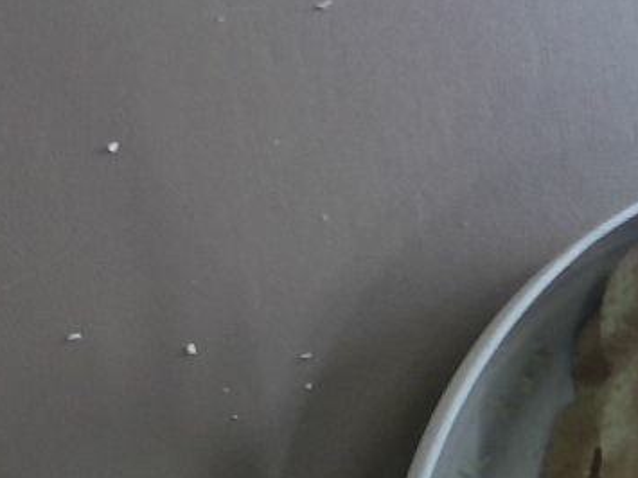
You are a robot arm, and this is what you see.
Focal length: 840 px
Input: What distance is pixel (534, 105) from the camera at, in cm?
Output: 20.1 cm.
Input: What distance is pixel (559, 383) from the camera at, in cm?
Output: 18.3 cm.
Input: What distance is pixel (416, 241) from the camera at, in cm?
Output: 18.9 cm.
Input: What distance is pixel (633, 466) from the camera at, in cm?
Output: 15.7 cm.
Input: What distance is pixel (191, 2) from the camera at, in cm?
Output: 17.3 cm.
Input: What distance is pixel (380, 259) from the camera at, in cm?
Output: 18.6 cm.
